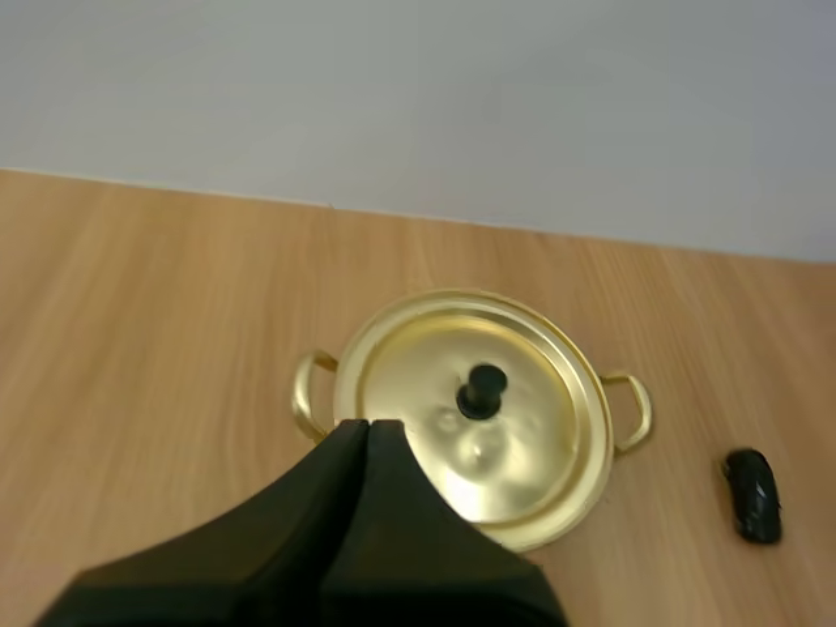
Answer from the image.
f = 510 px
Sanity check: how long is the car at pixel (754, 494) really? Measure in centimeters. 6.6
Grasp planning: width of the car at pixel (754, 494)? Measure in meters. 0.033
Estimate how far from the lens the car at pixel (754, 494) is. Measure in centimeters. 36.1
